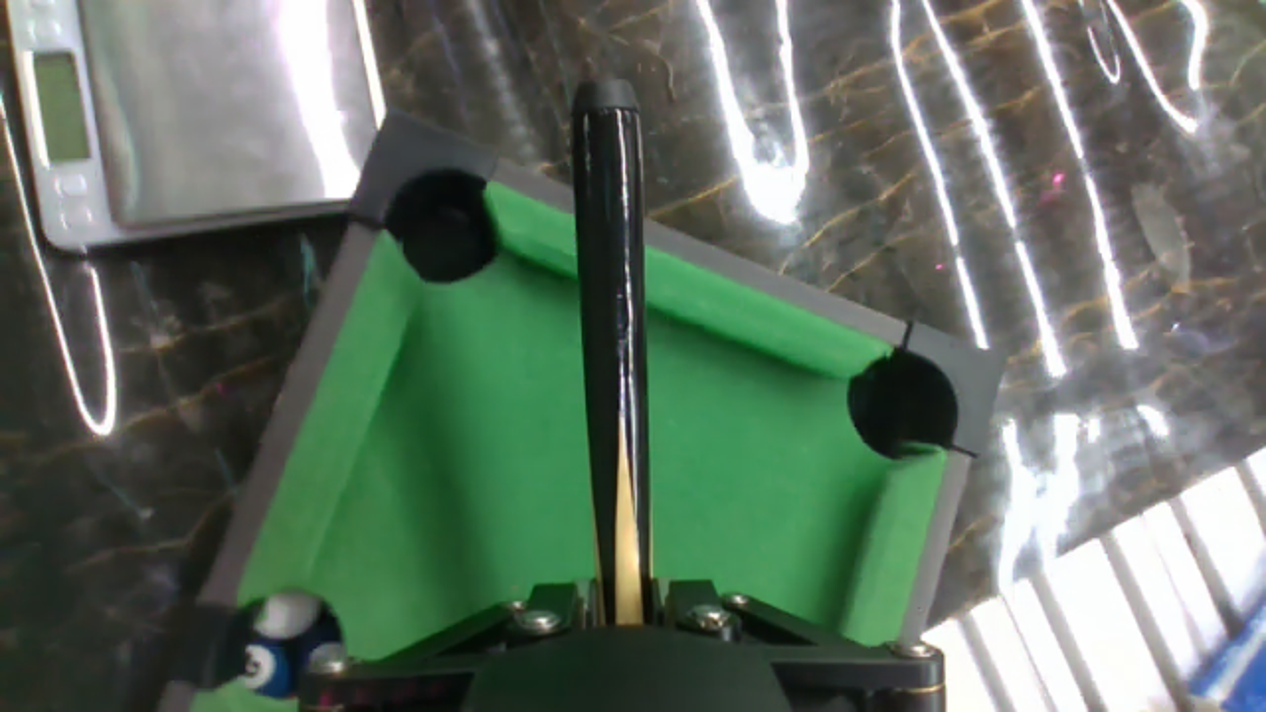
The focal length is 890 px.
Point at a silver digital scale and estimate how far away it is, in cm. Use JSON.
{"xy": [204, 99], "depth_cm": 37.3}
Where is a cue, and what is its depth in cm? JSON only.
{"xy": [604, 127], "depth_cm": 15.3}
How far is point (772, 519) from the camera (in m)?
0.322
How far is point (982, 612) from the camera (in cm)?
37.5
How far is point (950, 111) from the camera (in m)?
0.380
